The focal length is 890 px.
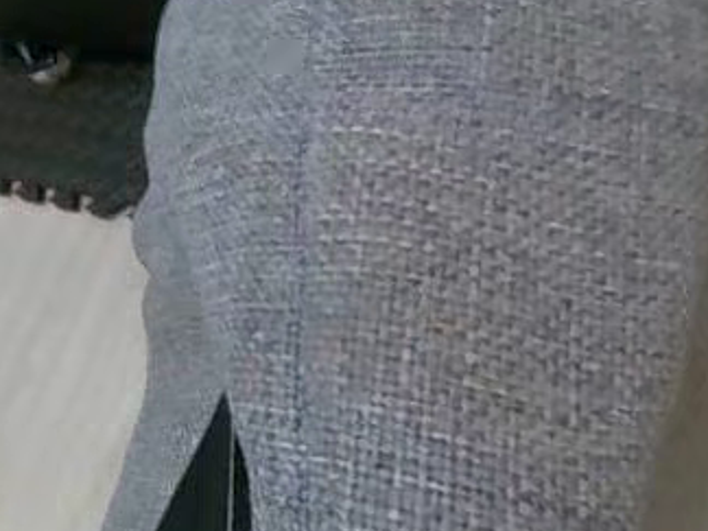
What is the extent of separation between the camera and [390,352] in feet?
0.216

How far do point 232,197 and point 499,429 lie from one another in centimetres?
3.2

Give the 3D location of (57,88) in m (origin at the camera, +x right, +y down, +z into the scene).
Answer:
(-0.344, -0.206, 1.000)

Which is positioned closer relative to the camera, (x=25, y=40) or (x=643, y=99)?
(x=643, y=99)

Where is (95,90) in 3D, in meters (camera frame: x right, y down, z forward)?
(-0.292, -0.198, 0.975)

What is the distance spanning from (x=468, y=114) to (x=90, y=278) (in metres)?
0.917

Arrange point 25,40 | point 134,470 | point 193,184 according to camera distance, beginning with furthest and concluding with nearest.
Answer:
point 25,40 → point 134,470 → point 193,184

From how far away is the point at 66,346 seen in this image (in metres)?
0.913

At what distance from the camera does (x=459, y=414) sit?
2.53 inches

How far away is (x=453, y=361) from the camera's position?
65 millimetres

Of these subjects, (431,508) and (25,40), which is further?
(25,40)

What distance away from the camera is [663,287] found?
7.1cm

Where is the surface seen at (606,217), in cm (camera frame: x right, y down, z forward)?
(1.9, -0.4, 7.0)

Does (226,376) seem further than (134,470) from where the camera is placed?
No

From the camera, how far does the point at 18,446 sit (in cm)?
86.4

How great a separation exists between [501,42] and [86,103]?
97.6cm

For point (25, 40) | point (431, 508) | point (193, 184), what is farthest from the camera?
point (25, 40)

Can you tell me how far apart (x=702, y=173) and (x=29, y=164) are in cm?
100.3

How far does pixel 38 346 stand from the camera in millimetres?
918

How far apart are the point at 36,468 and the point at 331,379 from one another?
0.863 m

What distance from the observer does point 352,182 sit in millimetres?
70

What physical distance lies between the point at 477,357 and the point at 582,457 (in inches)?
0.40

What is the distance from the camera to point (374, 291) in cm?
6.7
